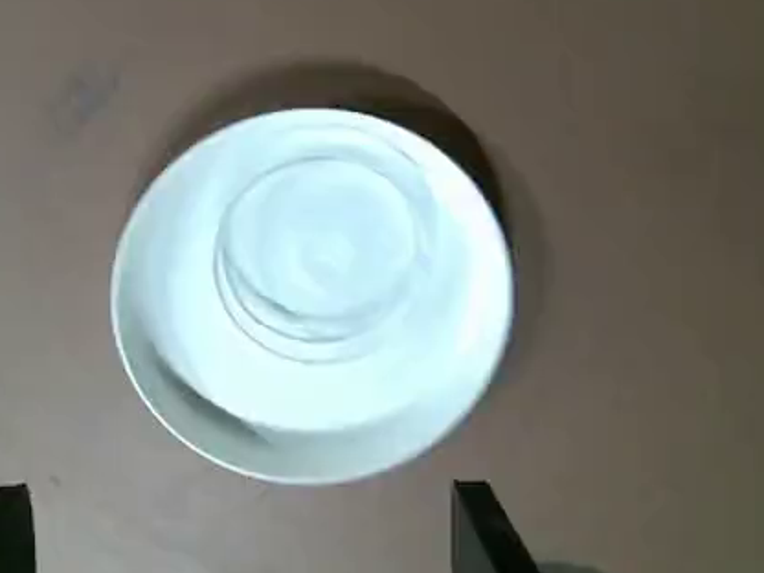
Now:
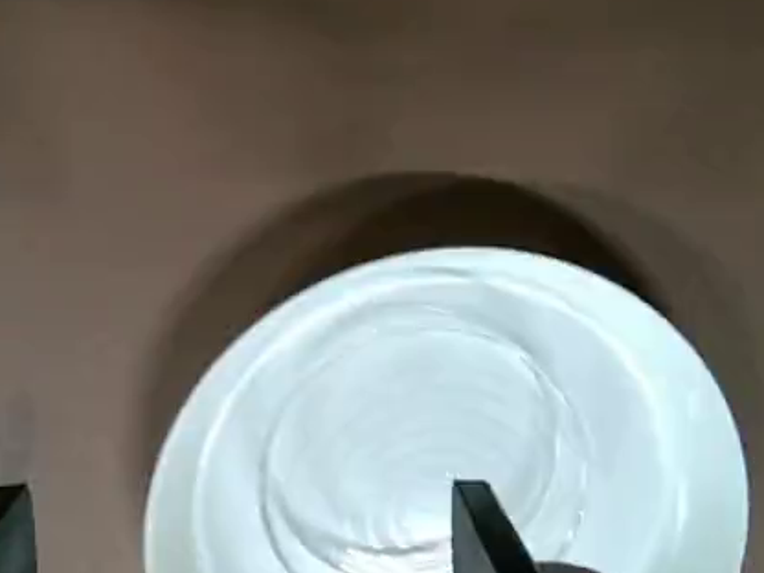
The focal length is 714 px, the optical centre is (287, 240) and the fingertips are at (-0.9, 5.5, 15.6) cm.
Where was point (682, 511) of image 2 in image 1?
[462, 347]
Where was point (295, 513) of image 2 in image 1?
[233, 251]
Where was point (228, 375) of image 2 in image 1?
[239, 134]
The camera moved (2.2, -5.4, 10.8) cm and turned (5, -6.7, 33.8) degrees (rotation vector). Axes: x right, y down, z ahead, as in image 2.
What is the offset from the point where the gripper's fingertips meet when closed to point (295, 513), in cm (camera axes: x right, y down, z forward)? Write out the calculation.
Match in image 1: (233, 251)
Lens distortion: small
Without the rotation = (233, 251) rotated by (-5, 6.7, -33.8) degrees = (345, 314)
Disparity in y = 314 − 513 = -199 px
Pixels from centre = 314 − 240 = 74 px
Depth = (focal length × move down − pixels from centre × move ahead) / disparity = (714 × (-5.4) − 74 × 10.8) / (-199) = (-3855.6 − 799.2) / (-199) = -4654.8 / (-199) = 23.4 cm
Right of the camera = (x − centre x) × depth / focal length = (295 − 287) × 23.4 / 714 = 0.3 cm
Down from the camera = (y − centre y) × depth / focal length = (513 − 240) × 23.4 / 714 = 8.9 cm
From the fingertips = (right, down, depth) − fingertips = (0.3, 8.9, 23.4) − (-0.9, 5.5, 15.6) = (1.2, 3.4, 7.8) cm
Between the fingers? no
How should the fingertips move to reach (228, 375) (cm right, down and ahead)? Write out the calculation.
Match in image 1: (239, 134)
Lens distortion: small
Without the rotation = (239, 134) rotated by (-5, 6.7, -33.8) degrees = (285, 214)
Disparity in y = 214 − 375 = -161 px
Pixels from centre = 214 − 240 = -26 px
Depth = (focal length × move down − pixels from centre × move ahead) / disparity = (714 × (-5.4) − (-26) × 10.8) / (-161) = (-3855.6 − (-280.8)) / (-161) = -3574.8 / (-161) = 22.2 cm
Right of the camera = (x − centre x) × depth / focal length = (228 − 287) × 22.2 / 714 = -1.8 cm
Down from the camera = (y − centre y) × depth / focal length = (375 − 240) × 22.2 / 714 = 4.2 cm
From the fingertips = (right, down, depth) − fingertips = (-1.8, 4.2, 22.2) − (-0.9, 5.5, 15.6) = (-0.9, -1.3, 6.6) cm
Between the fingers? no
